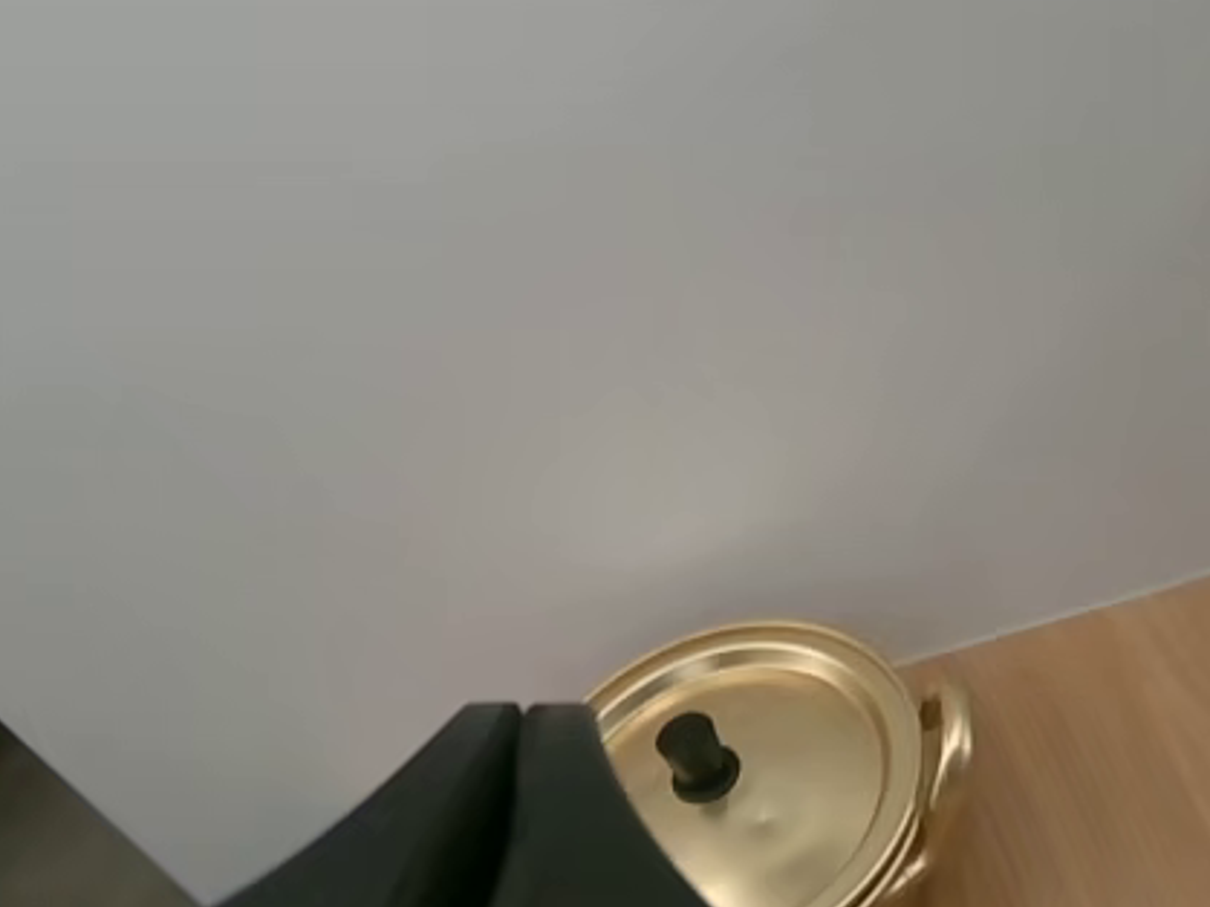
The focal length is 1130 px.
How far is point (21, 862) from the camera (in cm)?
183.7
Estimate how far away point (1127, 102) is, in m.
0.40
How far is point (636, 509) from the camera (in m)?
0.50
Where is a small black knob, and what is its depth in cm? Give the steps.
Location: (703, 755)
Edges: (676, 716), (717, 799)
Size in pixels = √((717 − 676)² + (799 − 716)²) = 93 px
Physical size ≈ 3.4 cm
Distance from the camera = focal length × physical size ÷ size in pixels = 1130 × 3.4 ÷ 93 = 41.3 cm
